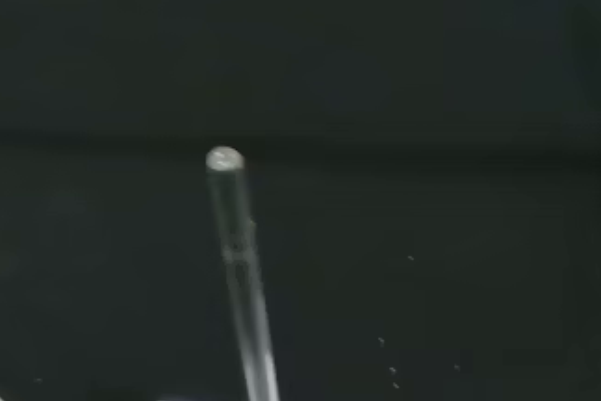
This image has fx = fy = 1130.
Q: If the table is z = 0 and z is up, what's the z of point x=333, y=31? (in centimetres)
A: 0.0 cm
